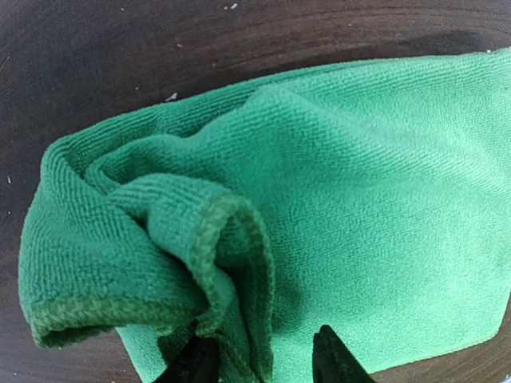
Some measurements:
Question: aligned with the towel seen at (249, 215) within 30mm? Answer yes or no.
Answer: no

